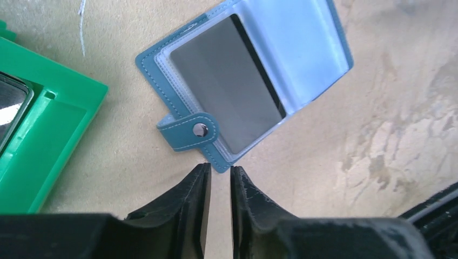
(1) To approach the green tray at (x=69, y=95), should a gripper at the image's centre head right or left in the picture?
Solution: left
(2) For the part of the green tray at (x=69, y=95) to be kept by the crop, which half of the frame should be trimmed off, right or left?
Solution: right
